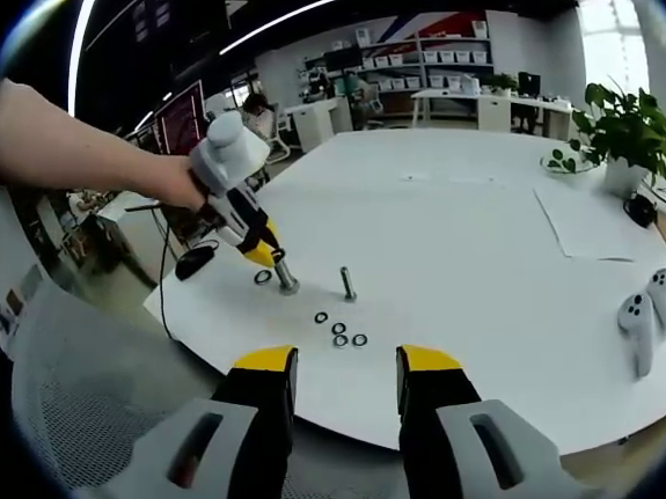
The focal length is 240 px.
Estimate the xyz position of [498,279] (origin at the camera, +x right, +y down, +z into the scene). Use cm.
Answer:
(24.1, 4.6, 29.6)

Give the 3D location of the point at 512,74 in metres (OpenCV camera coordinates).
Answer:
(3.375, -3.254, 2.732)

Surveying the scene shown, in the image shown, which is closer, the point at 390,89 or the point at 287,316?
the point at 287,316

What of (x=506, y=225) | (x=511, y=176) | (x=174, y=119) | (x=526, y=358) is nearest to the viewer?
(x=526, y=358)

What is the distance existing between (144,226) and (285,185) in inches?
62.71

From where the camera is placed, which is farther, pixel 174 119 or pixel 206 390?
pixel 174 119

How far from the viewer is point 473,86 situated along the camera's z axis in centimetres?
213.5

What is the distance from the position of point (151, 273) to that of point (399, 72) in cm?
531.4

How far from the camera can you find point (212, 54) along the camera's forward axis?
3.668 metres

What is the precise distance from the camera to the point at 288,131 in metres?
3.663

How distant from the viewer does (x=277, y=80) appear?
4702 millimetres

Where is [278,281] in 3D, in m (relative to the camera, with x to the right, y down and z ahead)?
(-0.092, 0.055, 0.408)

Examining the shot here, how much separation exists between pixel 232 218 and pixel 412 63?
529.4cm

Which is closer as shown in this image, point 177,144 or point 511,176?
point 511,176

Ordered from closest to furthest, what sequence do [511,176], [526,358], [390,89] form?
[526,358] < [511,176] < [390,89]

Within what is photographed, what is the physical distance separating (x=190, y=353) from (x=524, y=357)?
0.471 m

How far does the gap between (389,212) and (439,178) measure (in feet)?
0.653

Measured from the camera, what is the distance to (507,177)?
0.505 meters

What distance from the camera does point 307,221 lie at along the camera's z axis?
0.539 metres

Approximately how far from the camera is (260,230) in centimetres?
31.0

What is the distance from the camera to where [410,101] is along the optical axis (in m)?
4.147

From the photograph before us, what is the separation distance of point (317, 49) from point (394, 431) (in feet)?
19.818

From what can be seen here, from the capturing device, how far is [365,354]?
0.892 ft
